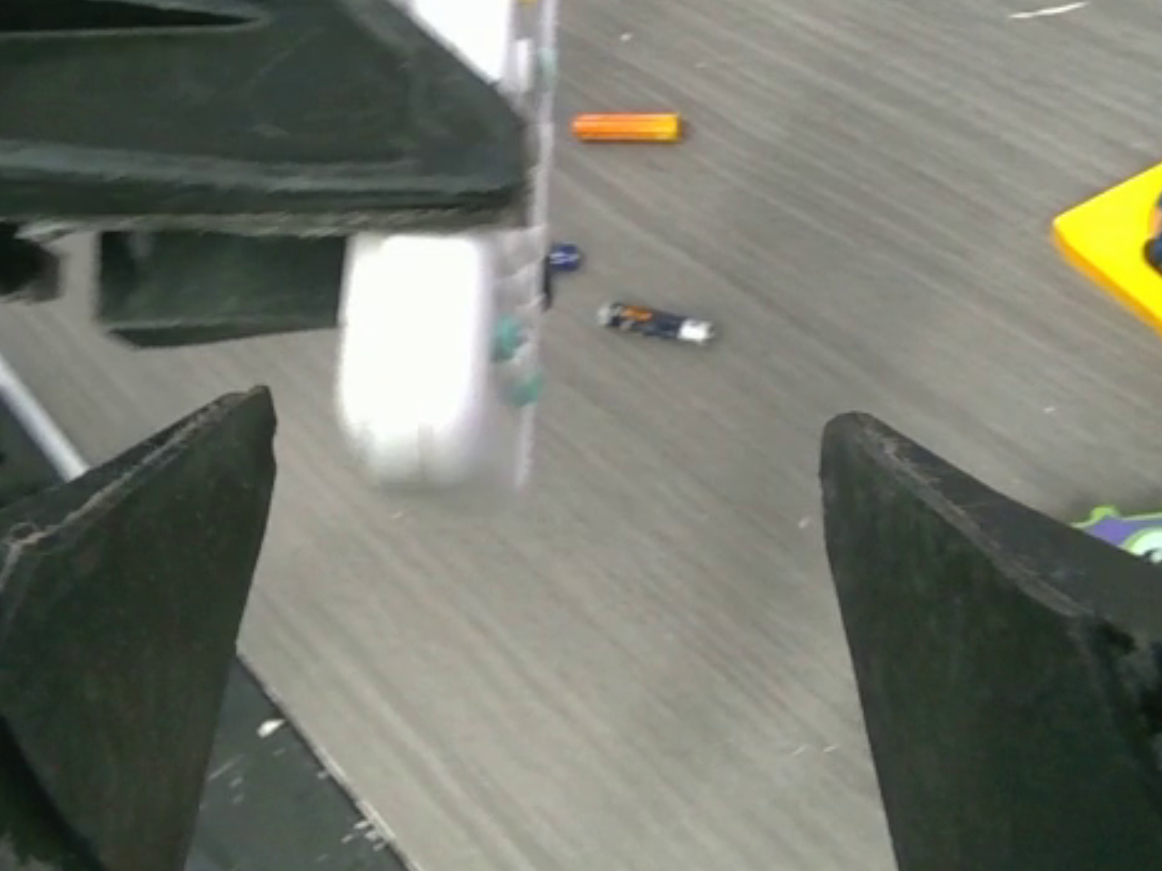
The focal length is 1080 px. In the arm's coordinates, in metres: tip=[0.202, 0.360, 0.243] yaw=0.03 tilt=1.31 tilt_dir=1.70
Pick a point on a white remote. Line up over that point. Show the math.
White remote: pixel (436, 381)
Where the gripper would land: (541, 431)
Gap right in the image: about -0.002 m
Gap up in the image: about -0.001 m
Image right, in the arm's axes = (cos(yaw), sin(yaw)) = (cos(0.03), sin(0.03)) = (1.000, 0.030)
Image up, in the arm's axes = (-sin(yaw), cos(yaw)) = (-0.030, 1.000)
Move = gap right * image right + gap up * image up = -0.002 * (1.000, 0.030) + (-0.001) * (-0.030, 1.000) = (-0.002, -0.001) m
Target = tip + move = (0.202, 0.360) + (-0.002, -0.001) = (0.200, 0.359) m
Length of the move = sqrt((-0.002)^2 + (-0.001)^2) = 0.002 m
Lined up before the move (within 0.02 m)? 0.002 < 0.02, so yes
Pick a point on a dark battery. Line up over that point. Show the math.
Dark battery: pixel (655, 322)
Where the gripper would land: (541, 431)
Gap right in the image: about -0.044 m, ignoring height (the point only appears right of the landing spot because of the viewpoint)
Gap up in the image: about 0.106 m
Image right, in the arm's axes = (cos(yaw), sin(yaw)) = (cos(0.03), sin(0.03)) = (1.000, 0.030)
Image up, in the arm's axes = (-sin(yaw), cos(yaw)) = (-0.030, 1.000)
Move = gap right * image right + gap up * image up = -0.044 * (1.000, 0.030) + 0.106 * (-0.030, 1.000) = (-0.047, 0.105) m
Target = tip + move = (0.202, 0.360) + (-0.047, 0.105) = (0.155, 0.465) m
Length of the move = sqrt((-0.047)^2 + 0.105^2) = 0.115 m
Lined up before the move (within 0.02 m)? 0.115 >= 0.02, so no
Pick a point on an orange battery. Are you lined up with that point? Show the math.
Orange battery: pixel (625, 128)
Where the gripper would land: (541, 431)
Gap right in the image: about -0.051 m, ignoring height (the point only appears right of the landing spot because of the viewpoint)
Gap up in the image: about 0.188 m
Image right, in the arm's axes = (cos(yaw), sin(yaw)) = (cos(0.03), sin(0.03)) = (1.000, 0.030)
Image up, in the arm's axes = (-sin(yaw), cos(yaw)) = (-0.030, 1.000)
Move = gap right * image right + gap up * image up = -0.051 * (1.000, 0.030) + 0.188 * (-0.030, 1.000) = (-0.057, 0.186) m
Target = tip + move = (0.202, 0.360) + (-0.057, 0.186) = (0.145, 0.546) m
Length of the move = sqrt((-0.057)^2 + 0.186^2) = 0.195 m
Lined up (within 0.02 m)? 0.195 >= 0.02, so no
